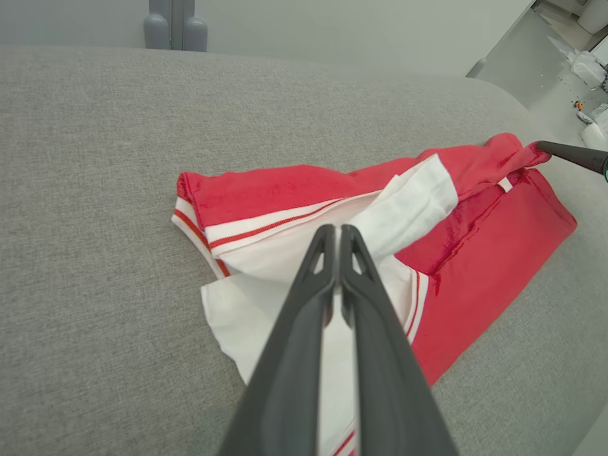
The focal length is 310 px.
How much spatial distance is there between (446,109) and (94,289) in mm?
454

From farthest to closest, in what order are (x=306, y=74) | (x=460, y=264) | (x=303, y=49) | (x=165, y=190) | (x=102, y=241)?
(x=303, y=49) → (x=306, y=74) → (x=460, y=264) → (x=165, y=190) → (x=102, y=241)

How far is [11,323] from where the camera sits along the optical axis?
6.26 inches

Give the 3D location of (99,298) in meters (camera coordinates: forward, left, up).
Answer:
(0.176, 0.111, -0.038)

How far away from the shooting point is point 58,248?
0.182 metres

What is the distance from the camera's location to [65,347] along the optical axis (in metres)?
0.161

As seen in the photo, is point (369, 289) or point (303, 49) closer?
point (369, 289)

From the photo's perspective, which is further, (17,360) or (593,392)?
(593,392)

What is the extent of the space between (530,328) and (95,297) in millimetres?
341

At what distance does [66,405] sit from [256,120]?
9.26 inches

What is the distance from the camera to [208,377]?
174 millimetres

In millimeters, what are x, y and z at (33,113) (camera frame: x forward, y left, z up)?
(221, 190, 80)

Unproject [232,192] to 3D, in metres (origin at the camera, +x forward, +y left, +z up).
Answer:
(0.208, 0.046, 0.024)

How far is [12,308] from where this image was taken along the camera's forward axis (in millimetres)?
162

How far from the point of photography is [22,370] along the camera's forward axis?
0.498 feet

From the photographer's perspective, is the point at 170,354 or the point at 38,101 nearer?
the point at 170,354

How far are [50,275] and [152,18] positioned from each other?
1.795ft

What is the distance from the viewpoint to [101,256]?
0.612ft

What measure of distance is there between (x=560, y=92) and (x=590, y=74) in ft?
2.644

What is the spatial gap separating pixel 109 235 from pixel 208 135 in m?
0.109

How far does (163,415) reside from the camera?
16.0 centimetres

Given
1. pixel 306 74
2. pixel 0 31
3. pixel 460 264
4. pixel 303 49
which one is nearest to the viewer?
pixel 460 264

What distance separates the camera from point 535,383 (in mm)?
249
